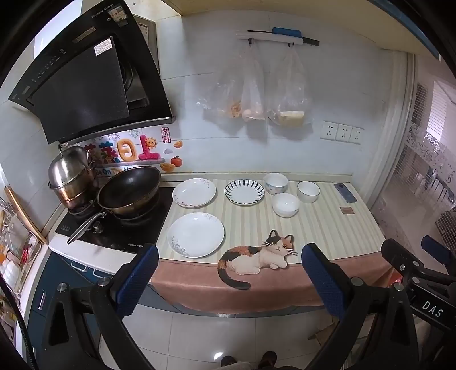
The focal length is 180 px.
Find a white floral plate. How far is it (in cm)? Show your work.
Location: (195, 234)
Edges: (170, 247), (221, 222)
Span in the image = sqrt((221 - 170)^2 + (247 - 222)^2) = 57 px
Physical span ≈ 21.6 cm
Depth = focal length * physical span / span in the image = 180 * 21.6 / 57 = 68.2 cm
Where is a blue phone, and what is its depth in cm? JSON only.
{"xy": [345, 193], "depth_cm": 79.3}
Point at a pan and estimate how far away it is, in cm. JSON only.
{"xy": [133, 186], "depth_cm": 75.4}
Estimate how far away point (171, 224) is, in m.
0.688
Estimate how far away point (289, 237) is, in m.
0.621
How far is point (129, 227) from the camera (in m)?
0.659
